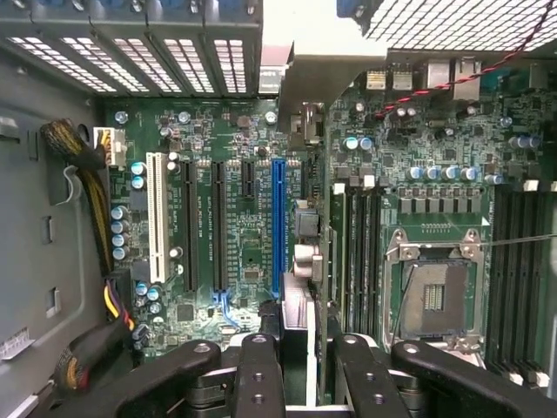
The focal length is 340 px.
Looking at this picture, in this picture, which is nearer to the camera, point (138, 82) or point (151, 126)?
point (138, 82)

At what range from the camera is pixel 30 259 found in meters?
0.16

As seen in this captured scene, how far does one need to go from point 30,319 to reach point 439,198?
0.844 ft

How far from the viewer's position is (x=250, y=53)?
0.503ft

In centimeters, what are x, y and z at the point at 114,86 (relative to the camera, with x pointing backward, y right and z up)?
(-20.5, -9.8, 7.6)

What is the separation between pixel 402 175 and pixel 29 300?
0.23 meters

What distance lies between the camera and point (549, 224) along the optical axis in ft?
0.83

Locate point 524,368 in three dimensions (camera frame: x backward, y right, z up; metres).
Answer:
(-0.251, 0.183, -0.115)

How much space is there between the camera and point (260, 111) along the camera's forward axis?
235 mm

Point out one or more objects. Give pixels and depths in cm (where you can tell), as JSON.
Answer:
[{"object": "green motherboard", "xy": [234, 130], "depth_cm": 23.5}, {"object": "gpu", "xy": [305, 227]}, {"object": "bare CPU socket", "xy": [435, 296], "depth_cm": 25.4}]

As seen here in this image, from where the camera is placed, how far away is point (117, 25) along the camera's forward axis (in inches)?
4.88

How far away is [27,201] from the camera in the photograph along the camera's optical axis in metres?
0.16

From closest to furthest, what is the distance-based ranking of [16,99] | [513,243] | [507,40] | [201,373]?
[201,373]
[16,99]
[507,40]
[513,243]

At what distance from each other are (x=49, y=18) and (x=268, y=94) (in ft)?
0.42

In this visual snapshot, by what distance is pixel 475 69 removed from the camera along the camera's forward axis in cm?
21.2

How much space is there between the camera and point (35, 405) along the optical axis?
158 mm

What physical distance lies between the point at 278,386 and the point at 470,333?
9.23 inches

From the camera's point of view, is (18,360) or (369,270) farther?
(369,270)
